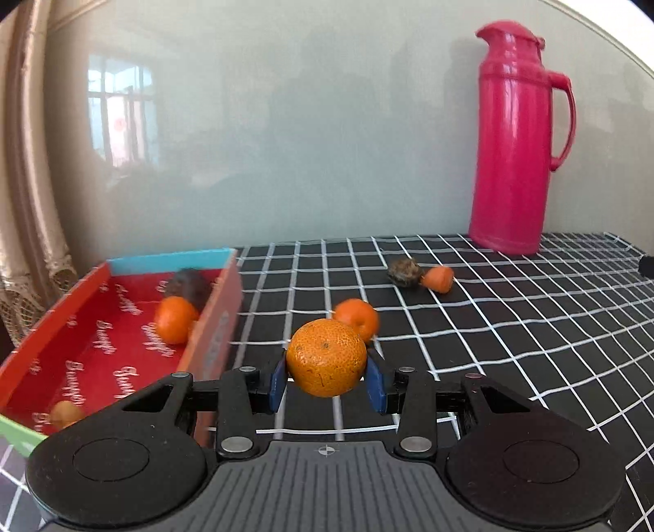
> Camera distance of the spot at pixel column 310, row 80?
Approximately 15.9 inches.
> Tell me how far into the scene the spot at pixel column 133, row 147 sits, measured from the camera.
The spot at pixel column 133, row 147 sits about 16.6 inches away.
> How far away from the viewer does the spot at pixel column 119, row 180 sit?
About 17.4 inches from the camera.
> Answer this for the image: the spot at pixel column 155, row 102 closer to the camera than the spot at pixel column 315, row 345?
No
